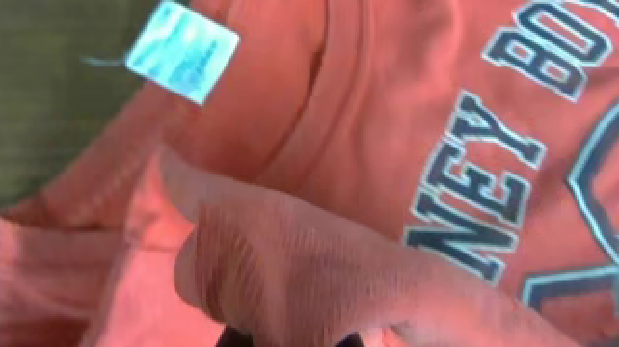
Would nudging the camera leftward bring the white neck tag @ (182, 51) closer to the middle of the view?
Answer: yes
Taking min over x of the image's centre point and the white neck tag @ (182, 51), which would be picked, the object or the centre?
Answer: the object
